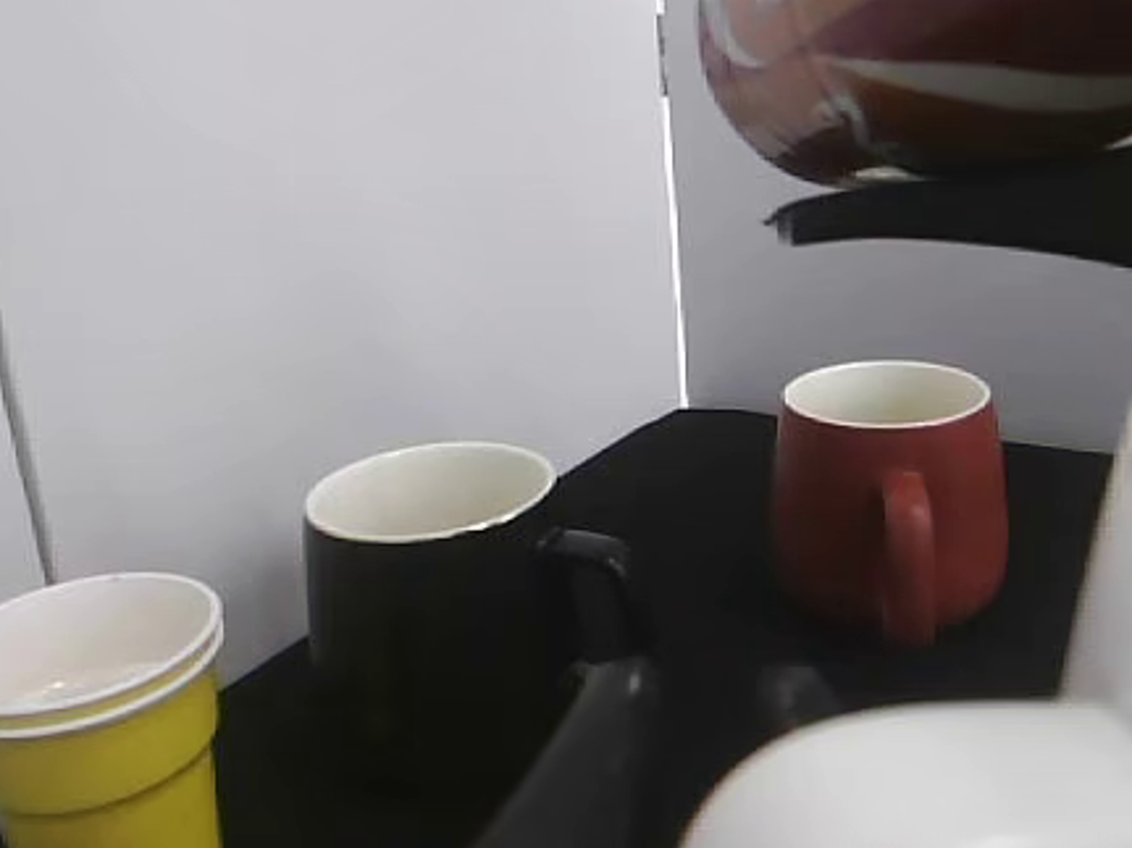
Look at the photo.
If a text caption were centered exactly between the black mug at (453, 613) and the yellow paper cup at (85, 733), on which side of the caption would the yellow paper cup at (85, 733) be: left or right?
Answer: left
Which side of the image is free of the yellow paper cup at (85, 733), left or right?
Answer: right
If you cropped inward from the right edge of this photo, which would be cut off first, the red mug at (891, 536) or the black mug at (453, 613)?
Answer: the red mug
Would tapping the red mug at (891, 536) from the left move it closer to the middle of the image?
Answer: no
